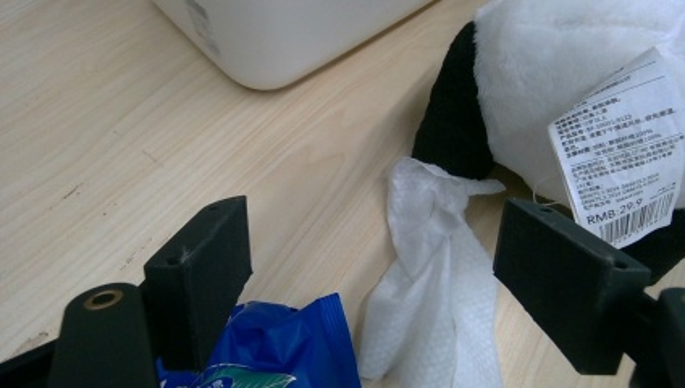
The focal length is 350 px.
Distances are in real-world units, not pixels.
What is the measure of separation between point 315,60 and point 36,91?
19.1 centimetres

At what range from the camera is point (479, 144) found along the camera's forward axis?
0.179 m

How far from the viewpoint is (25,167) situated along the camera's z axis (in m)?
0.210

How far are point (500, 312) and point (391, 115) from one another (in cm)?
14.3

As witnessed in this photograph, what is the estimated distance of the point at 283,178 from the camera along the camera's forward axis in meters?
0.219

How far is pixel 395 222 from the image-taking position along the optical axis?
0.206 meters

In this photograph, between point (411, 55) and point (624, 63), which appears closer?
point (624, 63)

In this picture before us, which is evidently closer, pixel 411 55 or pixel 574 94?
pixel 574 94

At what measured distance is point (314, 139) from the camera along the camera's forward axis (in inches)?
9.21

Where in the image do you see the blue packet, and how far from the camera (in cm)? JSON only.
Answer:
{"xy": [275, 346], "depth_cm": 12.5}

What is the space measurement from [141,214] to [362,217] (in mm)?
129

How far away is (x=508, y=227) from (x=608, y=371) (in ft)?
0.121

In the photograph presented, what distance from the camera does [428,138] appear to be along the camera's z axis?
7.68 inches

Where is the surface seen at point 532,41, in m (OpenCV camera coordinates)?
(0.074, -0.060, 0.136)

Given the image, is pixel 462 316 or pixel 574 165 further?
pixel 462 316

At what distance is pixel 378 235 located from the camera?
20.7 cm

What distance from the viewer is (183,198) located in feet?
0.683

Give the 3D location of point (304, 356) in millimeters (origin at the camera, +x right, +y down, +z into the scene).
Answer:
(-14, 58, 125)

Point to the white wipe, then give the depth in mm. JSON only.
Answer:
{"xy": [428, 283], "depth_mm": 174}
